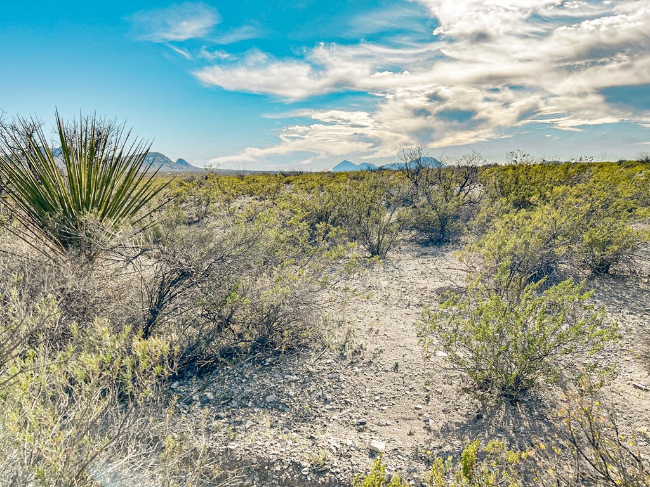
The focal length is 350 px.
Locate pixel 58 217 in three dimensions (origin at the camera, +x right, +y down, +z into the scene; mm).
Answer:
(-3157, -312, 4086)

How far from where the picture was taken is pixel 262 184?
20.9 m

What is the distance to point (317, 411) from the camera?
11.4 feet

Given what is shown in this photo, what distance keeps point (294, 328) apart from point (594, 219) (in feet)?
23.1

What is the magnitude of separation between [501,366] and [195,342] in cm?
348

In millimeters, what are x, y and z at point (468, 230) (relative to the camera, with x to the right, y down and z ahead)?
(4275, -387, 10273)

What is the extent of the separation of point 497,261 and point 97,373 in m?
6.14

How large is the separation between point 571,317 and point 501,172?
34.3 feet

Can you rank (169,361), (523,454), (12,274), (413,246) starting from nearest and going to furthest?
(523,454) → (12,274) → (169,361) → (413,246)

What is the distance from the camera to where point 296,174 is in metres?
35.2

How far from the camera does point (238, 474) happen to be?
2.82m

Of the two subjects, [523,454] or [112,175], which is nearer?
[523,454]

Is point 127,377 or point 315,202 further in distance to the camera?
point 315,202

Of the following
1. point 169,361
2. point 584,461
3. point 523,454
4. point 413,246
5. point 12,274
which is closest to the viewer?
point 523,454

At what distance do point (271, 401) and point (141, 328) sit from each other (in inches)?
61.4

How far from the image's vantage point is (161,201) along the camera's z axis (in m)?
6.13

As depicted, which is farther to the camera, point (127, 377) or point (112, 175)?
point (112, 175)

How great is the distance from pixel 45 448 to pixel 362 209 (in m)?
8.92

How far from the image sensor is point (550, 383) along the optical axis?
354 centimetres

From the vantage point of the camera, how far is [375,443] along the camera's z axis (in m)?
3.06

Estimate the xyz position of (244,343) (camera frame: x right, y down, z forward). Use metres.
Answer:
(-1.01, 1.26, 4.34)

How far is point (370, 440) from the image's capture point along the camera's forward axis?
3.11 m

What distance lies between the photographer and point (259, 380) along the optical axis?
12.8ft
